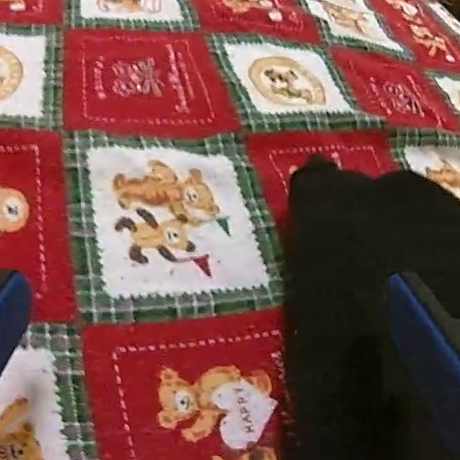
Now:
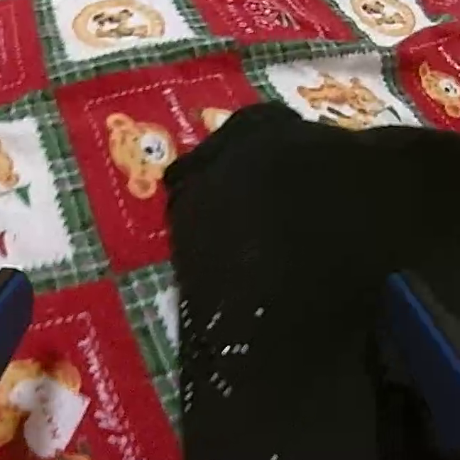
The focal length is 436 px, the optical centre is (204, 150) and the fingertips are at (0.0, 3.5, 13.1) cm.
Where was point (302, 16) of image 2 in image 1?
[425, 104]
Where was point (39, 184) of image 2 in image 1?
[237, 218]
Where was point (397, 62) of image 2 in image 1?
out of view
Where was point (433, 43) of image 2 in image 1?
out of view
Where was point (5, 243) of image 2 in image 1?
[209, 265]
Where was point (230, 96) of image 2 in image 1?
[379, 167]
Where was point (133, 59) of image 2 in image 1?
[310, 122]
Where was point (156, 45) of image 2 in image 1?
[327, 112]
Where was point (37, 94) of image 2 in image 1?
[230, 136]
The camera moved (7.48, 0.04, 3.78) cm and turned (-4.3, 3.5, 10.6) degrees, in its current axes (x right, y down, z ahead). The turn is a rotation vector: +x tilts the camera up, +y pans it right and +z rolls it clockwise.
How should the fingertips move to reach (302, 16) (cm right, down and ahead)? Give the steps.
Match in image 1: (425, 104)
Lens distortion: too large to triangulate
Estimated depth ~ 26.0 cm
Right of the camera ~ 6.1 cm
Down from the camera ~ -8.4 cm
From the fingertips = (right, down, depth) - fingertips = (6.1, -8.4, 26.0) - (0.0, 3.5, 13.1) = (6.1, -11.9, 12.9) cm
Would the fingertips close on that exact spot? no
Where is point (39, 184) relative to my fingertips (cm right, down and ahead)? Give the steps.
Match in image 1: (237, 218)
Lens distortion: small
Corrected for the turn = (237, 218) rotated by (4.3, -3.5, -10.6) degrees = (219, 180)
Shift in x = 219 - 39 = 180 px
Pixels from centre = 219 - 204 = 15 px
Depth = (focal length * move right - pixels from centre * move ahead) / shift = (436 * 7.48 - 15 * 3.78) / 180 = (3261.28 - 56.7) / 180 = 3204.58 / 180 = 17.8 cm
Right of the camera ~ -7.1 cm
Down from the camera ~ 1.5 cm
From the fingertips = (right, down, depth) - fingertips = (-7.1, 1.5, 17.8) - (0.0, 3.5, 13.1) = (-7.1, -2.0, 4.7) cm
Would the fingertips close on that exact spot? no
